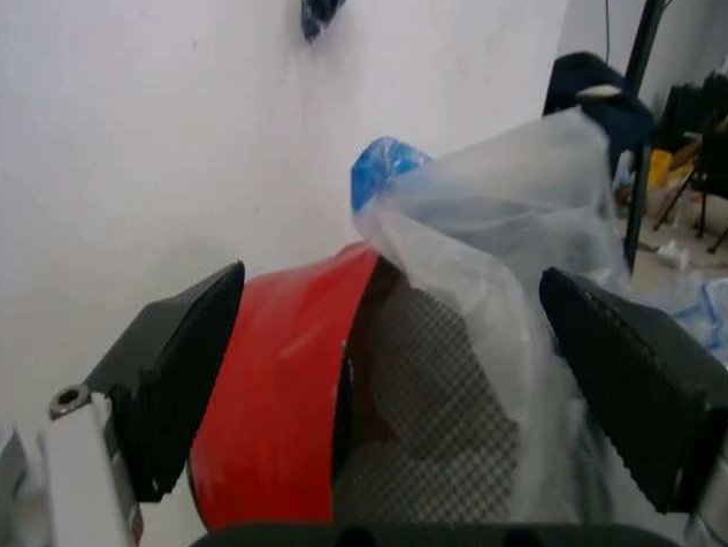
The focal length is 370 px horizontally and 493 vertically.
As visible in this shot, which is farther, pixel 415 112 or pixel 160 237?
pixel 415 112

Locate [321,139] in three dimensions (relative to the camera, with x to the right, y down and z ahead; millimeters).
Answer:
(-54, -126, 472)

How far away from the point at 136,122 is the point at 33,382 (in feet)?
0.711

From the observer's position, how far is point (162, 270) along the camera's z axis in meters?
0.404

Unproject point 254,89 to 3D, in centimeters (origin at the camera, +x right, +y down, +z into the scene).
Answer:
(-12.0, -15.2, 41.1)

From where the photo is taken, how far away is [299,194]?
18.71 inches

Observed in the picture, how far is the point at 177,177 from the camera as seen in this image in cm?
38.9

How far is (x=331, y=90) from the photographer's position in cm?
46.3

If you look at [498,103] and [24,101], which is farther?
[498,103]

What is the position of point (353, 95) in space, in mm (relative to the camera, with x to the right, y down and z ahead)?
(-13, -172, 482)

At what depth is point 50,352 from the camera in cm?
36.3

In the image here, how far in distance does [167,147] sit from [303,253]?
0.187m

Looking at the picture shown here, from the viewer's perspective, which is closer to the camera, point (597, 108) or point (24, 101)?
point (24, 101)

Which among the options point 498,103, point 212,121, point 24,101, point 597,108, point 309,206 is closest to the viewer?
point 24,101

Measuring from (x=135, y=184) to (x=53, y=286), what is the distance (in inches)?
4.05

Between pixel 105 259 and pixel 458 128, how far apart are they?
503 mm

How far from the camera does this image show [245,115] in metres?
0.412

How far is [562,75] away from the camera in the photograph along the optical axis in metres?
1.039

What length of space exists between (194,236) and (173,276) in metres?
0.041

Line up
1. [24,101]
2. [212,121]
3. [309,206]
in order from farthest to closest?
1. [309,206]
2. [212,121]
3. [24,101]

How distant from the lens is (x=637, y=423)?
0.085 m

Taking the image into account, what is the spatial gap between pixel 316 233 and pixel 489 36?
368mm

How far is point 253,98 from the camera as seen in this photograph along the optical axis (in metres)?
0.412
